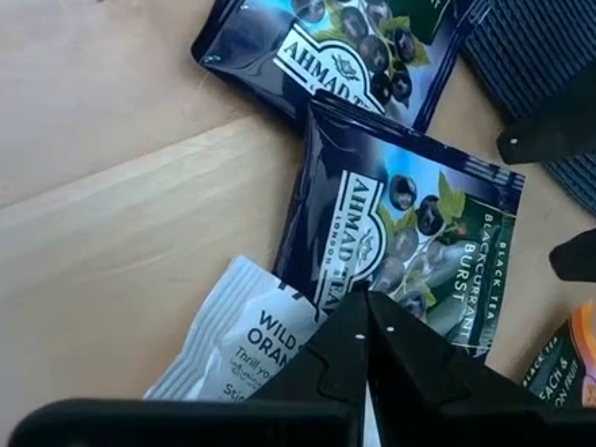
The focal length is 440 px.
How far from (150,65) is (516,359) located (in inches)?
5.31

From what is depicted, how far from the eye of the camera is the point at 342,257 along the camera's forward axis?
0.333 ft

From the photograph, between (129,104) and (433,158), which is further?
(433,158)

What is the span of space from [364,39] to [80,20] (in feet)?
0.210

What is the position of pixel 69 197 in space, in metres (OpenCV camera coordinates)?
(-0.042, -0.005, 0.081)

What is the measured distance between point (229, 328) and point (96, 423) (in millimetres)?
56

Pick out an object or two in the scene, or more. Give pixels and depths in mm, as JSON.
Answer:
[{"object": "dark blackcurrant packet", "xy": [407, 224], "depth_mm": 110}, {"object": "white orange-flavour packet", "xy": [226, 342], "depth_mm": 90}]

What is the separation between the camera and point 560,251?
10.8cm

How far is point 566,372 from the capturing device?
146mm

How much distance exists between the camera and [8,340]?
0.243 ft

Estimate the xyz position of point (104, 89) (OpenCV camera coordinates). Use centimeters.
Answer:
(-3.7, -2.6, 8.6)

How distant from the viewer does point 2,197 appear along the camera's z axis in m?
0.076

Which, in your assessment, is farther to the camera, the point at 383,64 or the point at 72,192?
the point at 383,64

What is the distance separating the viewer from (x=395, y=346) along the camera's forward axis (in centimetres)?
7.4

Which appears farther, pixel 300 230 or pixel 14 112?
pixel 300 230

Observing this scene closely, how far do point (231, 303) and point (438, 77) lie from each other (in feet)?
0.289

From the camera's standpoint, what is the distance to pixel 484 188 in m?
0.120

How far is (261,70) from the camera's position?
9.8 centimetres
